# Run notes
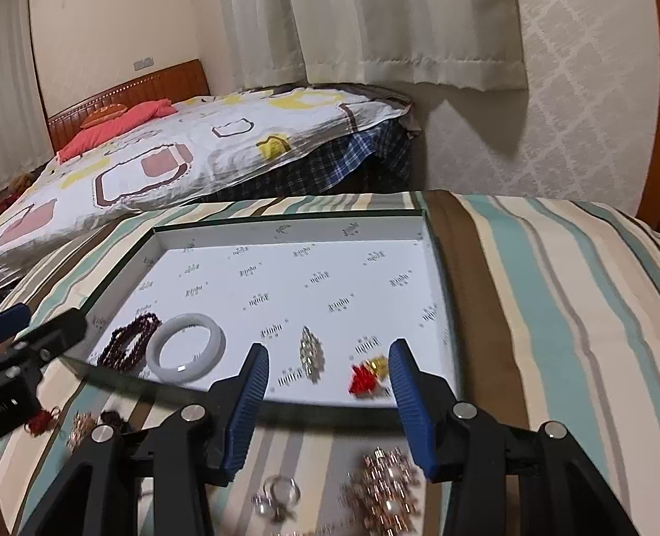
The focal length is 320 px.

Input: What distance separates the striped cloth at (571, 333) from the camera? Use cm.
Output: 19.6cm
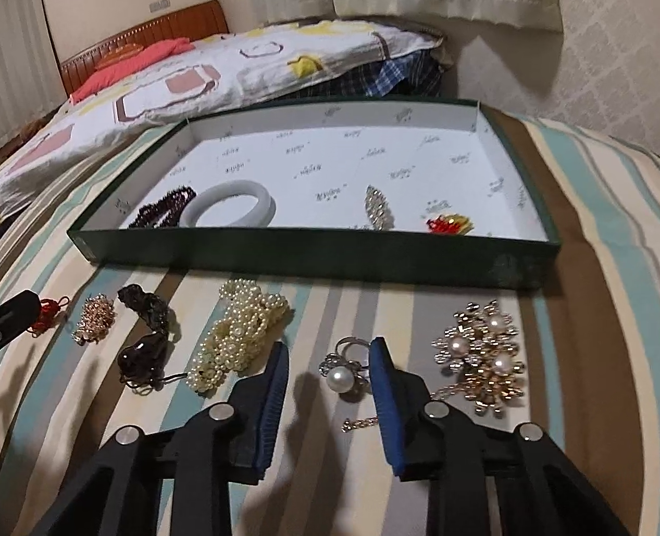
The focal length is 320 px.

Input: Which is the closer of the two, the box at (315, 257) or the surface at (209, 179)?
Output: the box at (315, 257)
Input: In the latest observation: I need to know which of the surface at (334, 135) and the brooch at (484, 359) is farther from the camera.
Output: the surface at (334, 135)
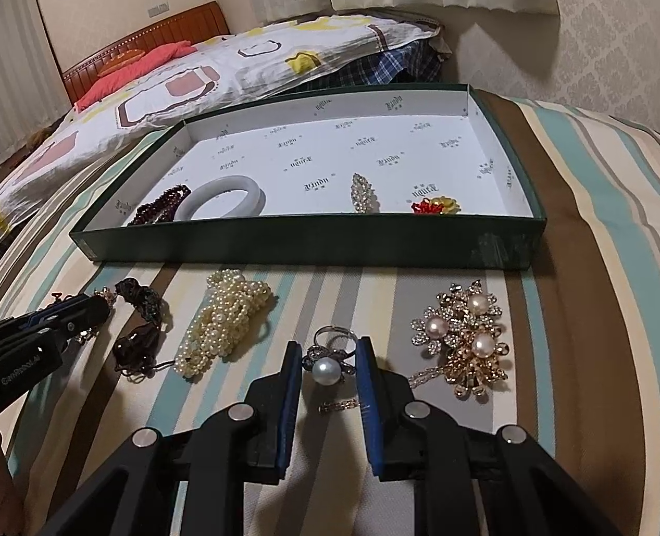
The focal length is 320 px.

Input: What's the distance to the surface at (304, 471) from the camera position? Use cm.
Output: 10.0cm
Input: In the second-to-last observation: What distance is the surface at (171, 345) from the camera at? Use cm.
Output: 15.0cm
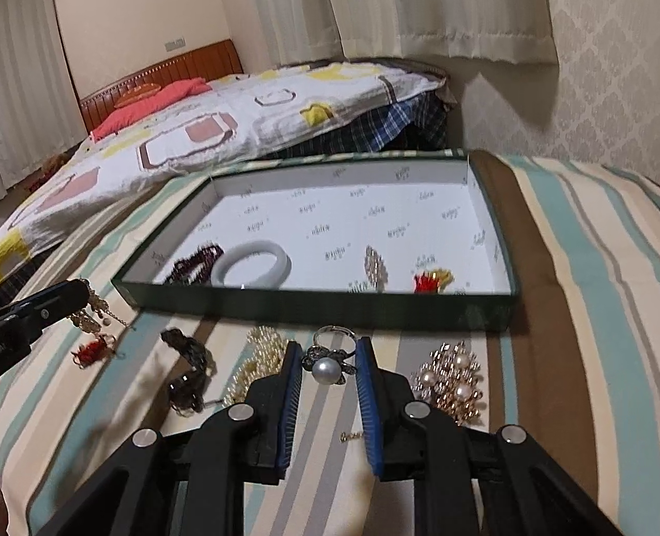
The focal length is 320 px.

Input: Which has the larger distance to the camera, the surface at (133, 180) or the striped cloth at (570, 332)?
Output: the surface at (133, 180)
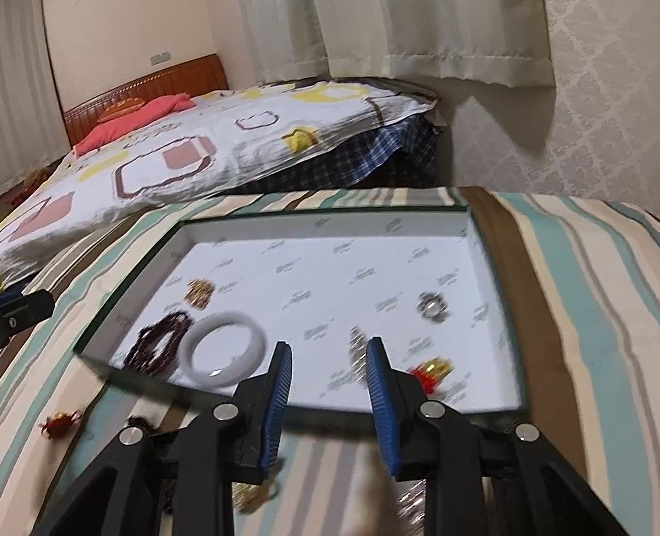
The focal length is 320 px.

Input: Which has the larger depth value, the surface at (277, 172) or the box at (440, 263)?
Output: the surface at (277, 172)
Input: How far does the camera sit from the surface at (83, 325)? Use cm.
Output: 27.3cm
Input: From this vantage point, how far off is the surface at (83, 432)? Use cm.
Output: 17.0cm
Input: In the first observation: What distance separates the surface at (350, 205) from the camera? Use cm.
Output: 38.5cm
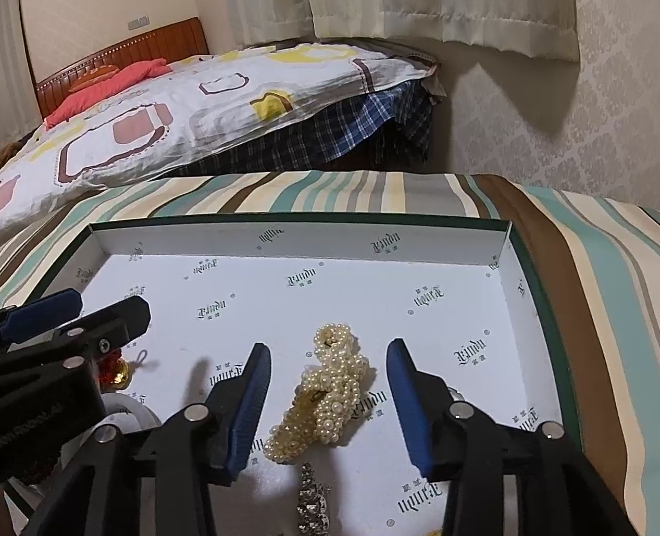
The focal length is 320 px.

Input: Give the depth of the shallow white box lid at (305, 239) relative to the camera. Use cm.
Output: 19.7cm
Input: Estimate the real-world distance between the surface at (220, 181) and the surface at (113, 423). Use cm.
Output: 28.8cm
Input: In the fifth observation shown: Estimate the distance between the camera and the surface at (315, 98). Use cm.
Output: 87.8cm
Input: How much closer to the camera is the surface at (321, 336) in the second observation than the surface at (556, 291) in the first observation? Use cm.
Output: 9.0cm
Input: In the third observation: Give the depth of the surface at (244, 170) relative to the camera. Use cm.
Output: 26.3cm
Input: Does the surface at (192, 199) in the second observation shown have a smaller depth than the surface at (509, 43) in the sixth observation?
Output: yes
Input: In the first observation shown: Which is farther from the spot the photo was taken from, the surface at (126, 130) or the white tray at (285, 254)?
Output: the surface at (126, 130)
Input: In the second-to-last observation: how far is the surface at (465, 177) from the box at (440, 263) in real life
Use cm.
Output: 77.3cm
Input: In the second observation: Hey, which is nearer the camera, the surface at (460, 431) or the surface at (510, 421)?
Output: the surface at (460, 431)
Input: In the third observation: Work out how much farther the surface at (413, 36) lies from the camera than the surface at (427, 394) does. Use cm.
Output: 58.4cm
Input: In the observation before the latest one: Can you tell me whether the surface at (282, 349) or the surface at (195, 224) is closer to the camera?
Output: the surface at (282, 349)
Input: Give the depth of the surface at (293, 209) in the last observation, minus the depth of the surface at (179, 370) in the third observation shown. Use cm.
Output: 10.9cm
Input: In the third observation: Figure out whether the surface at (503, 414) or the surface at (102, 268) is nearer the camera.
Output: the surface at (503, 414)
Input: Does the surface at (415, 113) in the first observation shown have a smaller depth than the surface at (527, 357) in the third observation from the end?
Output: no
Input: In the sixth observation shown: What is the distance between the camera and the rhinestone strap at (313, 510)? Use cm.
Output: 9.3cm
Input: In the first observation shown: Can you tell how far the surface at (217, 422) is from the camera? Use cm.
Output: 7.3cm
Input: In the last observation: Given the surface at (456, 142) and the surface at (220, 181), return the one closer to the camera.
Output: the surface at (220, 181)
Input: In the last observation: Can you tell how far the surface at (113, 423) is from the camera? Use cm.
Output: 12.7cm
